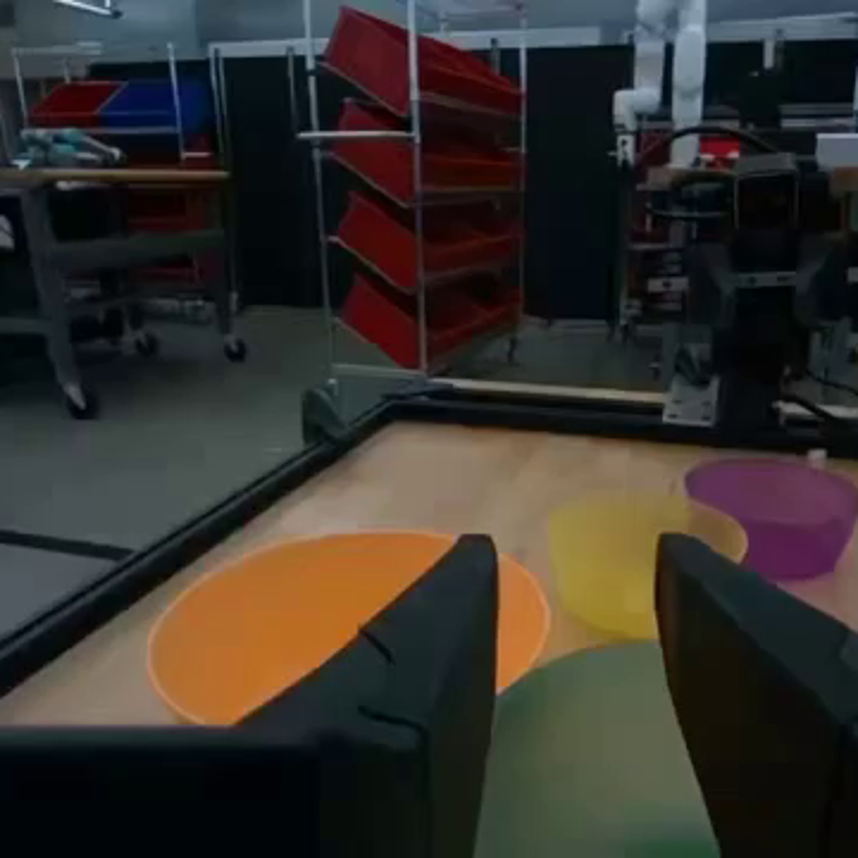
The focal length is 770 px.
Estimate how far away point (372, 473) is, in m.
0.67
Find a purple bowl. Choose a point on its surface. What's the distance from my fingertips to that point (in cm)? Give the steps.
Where the fingertips would meet: at (587, 572), depth ≈ 11.0 cm
Purple bowl: at (792, 501), depth ≈ 55.6 cm
Ahead = object depth − fingertip depth = 55.6 − 11.0 = 44.6 cm
Right of the fingertips ≈ 18.9 cm
Down from the fingertips ≈ 2.7 cm
Straight-line distance = √(ahead² + right² + down²) = √(44.6² + 18.9² + 2.7²) = 48.5 cm
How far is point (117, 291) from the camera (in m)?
3.00
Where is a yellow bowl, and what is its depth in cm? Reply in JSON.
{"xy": [608, 525], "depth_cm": 51.6}
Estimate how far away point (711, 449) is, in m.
0.73
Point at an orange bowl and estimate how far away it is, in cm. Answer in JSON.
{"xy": [275, 611], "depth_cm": 39.2}
